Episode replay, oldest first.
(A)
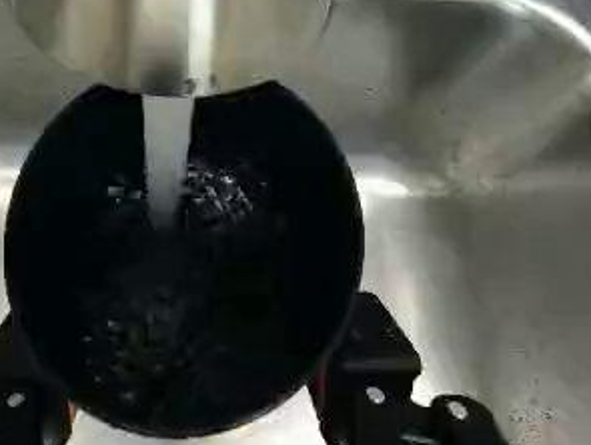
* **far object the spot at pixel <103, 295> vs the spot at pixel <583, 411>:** spot at pixel <583, 411>
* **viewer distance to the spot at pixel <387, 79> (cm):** 38
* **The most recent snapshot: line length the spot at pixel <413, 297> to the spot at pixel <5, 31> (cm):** 39
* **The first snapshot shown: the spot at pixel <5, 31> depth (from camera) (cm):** 28
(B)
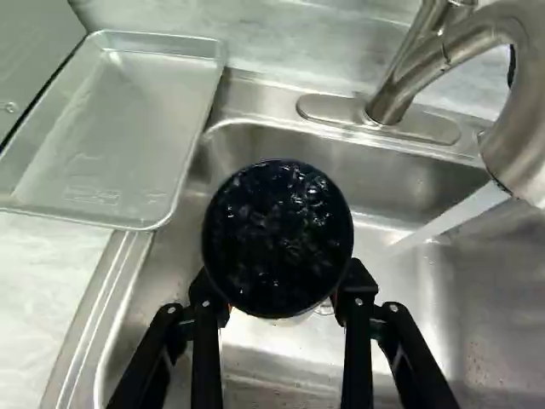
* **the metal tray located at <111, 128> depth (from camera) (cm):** 28
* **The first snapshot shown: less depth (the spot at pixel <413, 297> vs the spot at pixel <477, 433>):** spot at pixel <477, 433>
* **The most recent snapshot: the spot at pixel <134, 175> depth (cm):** 26
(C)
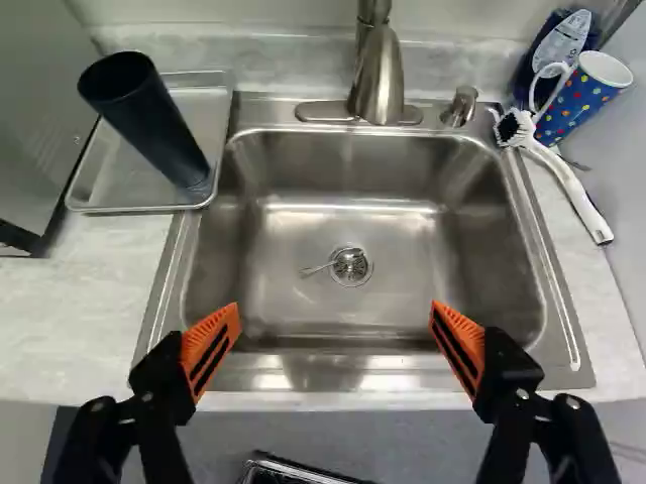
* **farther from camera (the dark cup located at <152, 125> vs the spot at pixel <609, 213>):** spot at pixel <609, 213>
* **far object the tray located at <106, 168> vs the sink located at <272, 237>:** sink
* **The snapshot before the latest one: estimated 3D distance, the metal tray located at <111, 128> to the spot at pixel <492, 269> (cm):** 65
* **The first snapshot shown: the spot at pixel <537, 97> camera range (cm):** 36
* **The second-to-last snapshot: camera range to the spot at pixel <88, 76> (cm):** 31
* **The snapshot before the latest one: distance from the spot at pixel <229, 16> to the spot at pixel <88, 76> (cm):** 24
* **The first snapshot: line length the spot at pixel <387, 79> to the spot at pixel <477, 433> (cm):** 30
